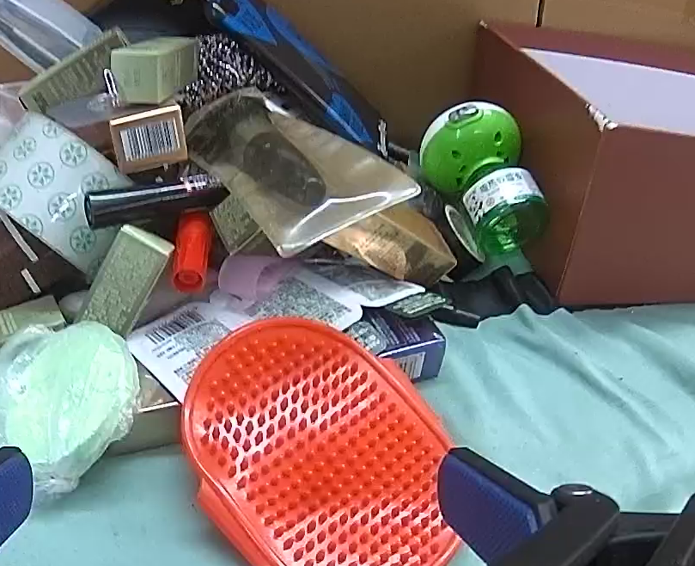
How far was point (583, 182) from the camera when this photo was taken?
11.16 inches

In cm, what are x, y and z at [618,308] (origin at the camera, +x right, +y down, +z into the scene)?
(14.6, 1.2, 32.1)

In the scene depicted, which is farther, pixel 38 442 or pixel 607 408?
pixel 607 408

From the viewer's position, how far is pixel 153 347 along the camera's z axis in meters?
0.239

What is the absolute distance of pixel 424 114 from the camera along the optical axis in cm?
43.1

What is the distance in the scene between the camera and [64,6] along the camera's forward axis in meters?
0.294

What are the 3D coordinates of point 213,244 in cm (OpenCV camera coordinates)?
(-5.4, -1.6, 25.5)

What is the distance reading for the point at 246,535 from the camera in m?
0.187

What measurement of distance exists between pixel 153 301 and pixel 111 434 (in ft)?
0.211

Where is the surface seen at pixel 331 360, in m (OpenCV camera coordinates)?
(-0.006, 0.028, 0.232)

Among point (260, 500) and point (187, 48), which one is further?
point (187, 48)

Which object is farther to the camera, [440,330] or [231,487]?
[440,330]

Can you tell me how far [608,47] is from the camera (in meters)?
0.419

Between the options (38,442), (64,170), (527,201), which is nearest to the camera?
(38,442)

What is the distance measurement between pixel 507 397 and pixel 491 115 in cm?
15.0

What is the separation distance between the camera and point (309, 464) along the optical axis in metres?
0.208

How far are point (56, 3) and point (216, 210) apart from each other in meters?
0.158

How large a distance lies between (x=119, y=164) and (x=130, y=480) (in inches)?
4.87

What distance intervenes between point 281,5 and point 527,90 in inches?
6.13

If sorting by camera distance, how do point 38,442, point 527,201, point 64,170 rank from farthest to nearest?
1. point 527,201
2. point 64,170
3. point 38,442

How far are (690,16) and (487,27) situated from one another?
189 mm

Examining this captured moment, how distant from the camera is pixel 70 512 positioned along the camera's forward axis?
19.5 cm

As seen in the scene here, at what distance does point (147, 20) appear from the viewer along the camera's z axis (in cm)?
31.3
